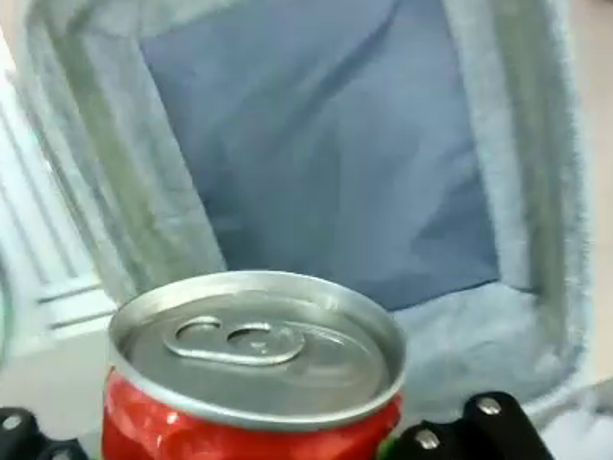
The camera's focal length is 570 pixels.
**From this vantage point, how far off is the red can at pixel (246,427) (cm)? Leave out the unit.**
9.6

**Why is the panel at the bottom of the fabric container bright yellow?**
It isn't yellow; it's greyish blue

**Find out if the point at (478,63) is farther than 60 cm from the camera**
No.

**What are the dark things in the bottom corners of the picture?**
The gripper's black fingers, with metal screws

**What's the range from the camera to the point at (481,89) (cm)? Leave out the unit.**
30.1

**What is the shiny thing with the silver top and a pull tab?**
A drink can

